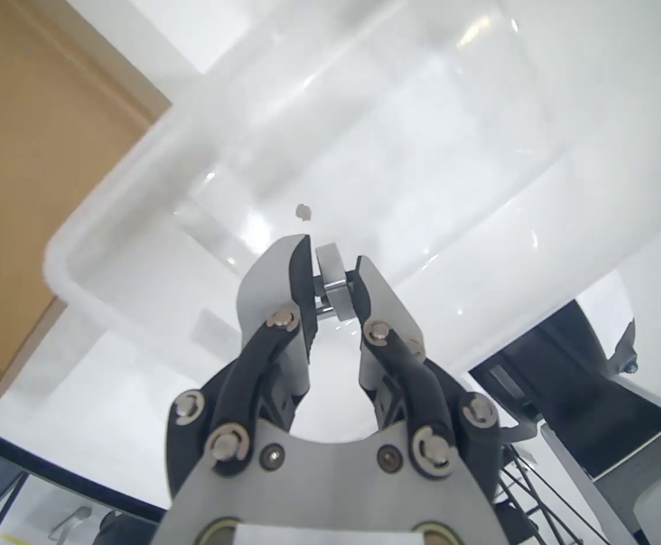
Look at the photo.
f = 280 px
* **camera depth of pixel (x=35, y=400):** 9.3 inches
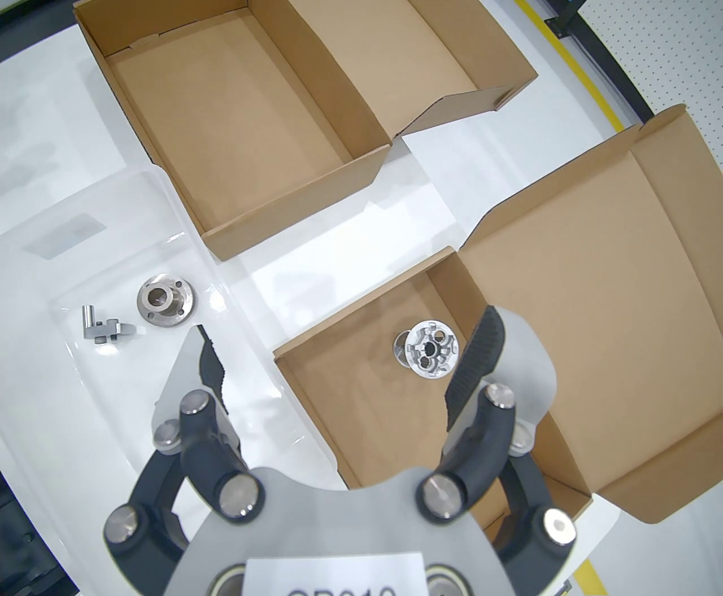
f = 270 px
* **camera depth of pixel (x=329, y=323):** 9.6 inches
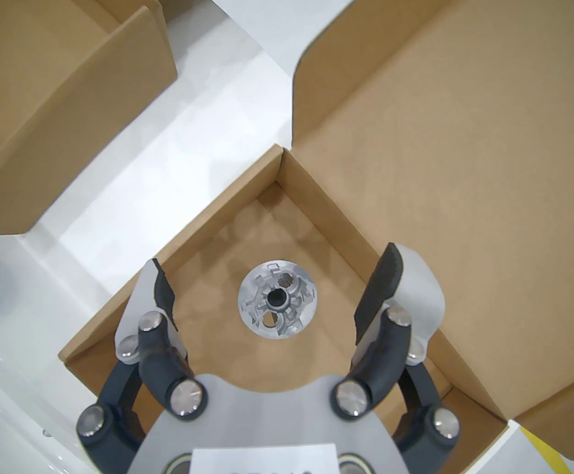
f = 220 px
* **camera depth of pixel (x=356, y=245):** 6.7 inches
